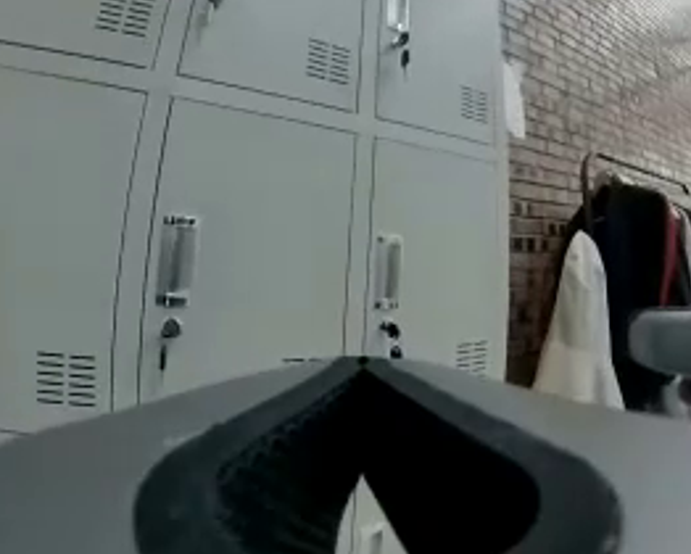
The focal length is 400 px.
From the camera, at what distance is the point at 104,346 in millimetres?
426

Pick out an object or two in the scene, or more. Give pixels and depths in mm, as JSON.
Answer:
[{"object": "lockers", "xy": [220, 117], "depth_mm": 459}]

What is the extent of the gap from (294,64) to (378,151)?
0.580 feet

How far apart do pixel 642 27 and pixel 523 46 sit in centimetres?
154.7

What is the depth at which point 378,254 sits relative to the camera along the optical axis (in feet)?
1.878

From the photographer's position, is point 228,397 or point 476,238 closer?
point 228,397

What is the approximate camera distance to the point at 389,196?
22.66 inches

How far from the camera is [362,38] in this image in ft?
1.760

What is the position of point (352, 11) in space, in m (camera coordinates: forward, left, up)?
(0.525, -0.009, 0.408)

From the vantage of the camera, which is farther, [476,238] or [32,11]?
[476,238]

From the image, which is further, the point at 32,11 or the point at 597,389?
the point at 597,389

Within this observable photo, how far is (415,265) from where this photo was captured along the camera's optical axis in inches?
23.73

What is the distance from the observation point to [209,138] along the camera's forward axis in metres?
0.456

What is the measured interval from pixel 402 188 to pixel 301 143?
169 millimetres

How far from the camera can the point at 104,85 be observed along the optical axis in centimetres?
39.4

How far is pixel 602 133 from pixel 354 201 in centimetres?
168.8

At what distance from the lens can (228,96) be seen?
1.511 feet

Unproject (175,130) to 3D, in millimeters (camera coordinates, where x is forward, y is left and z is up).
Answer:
(437, 209, 170)
